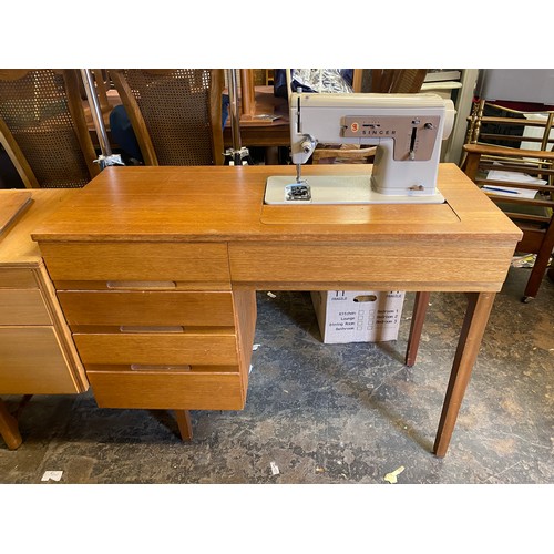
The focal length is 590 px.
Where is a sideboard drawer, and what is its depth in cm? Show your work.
Pixel: (137, 262)
Edge pixels: (44, 259), (228, 266)
Size in the image = √((228 − 44)² + (266 − 259)²) = 184 px
Actual size ≈ 37.7 cm
Depth = focal length × actual size / size in the image = 590 × 37.7 / 184 = 120.9 cm
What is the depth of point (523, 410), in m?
1.594
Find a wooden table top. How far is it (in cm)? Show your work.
Pixel: (258, 221)
Edge pixels: (49, 217), (517, 231)
Size in the image = √((517 − 49)² + (231 − 217)²) = 468 px
Actual size ≈ 98.3 cm
Depth = focal length × actual size / size in the image = 590 × 98.3 / 468 = 123.9 cm
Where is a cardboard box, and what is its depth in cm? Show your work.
Pixel: (358, 315)
Edge pixels: (316, 315), (401, 315)
Size in the image = 401 − 316 = 85 px
Actual size ≈ 26.1 cm
Depth = focal length × actual size / size in the image = 590 × 26.1 / 85 = 181.2 cm
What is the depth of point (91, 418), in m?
1.629
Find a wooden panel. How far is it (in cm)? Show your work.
Pixel: (371, 263)
Edge pixels: (232, 263), (509, 263)
Size in the image = 509 − 232 = 277 px
Actual size ≈ 55.9 cm
Depth = focal length × actual size / size in the image = 590 × 55.9 / 277 = 119.1 cm
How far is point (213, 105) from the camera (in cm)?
180.4
